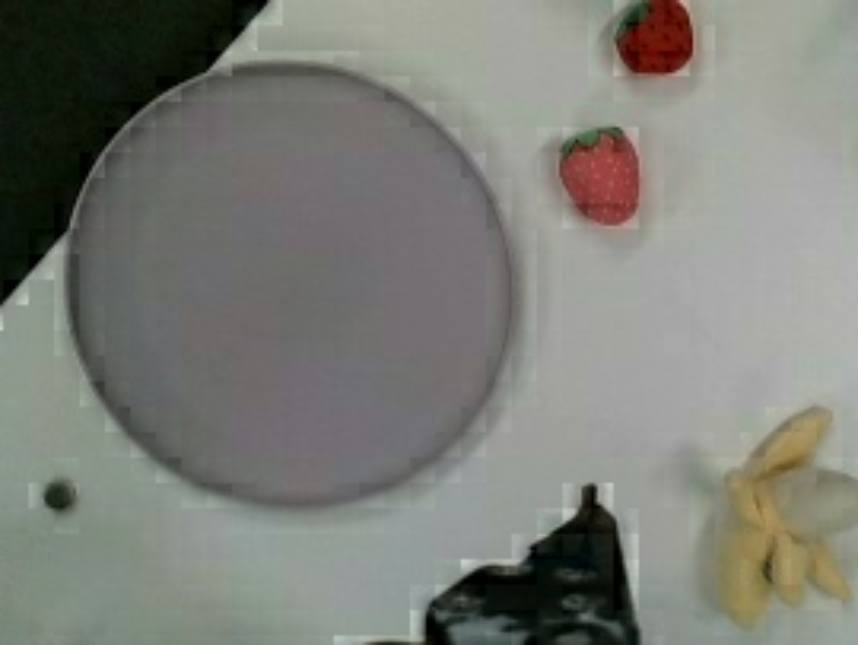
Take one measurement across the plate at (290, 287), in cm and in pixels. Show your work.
Actual size ≈ 25.1 cm
Opposite edges: (290, 65), (290, 503)
Apparent size = 503 - 65 = 438 px
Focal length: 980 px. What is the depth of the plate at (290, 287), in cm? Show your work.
Depth = focal length * actual size / apparent size = 980 * 25.1 / 438 = 56.2 cm
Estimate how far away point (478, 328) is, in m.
0.569
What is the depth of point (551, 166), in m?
0.587
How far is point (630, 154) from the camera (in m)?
0.567
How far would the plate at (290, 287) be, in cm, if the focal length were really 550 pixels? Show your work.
Depth = focal length * actual size / apparent size = 550 * 25.1 / 438 = 31.5 cm
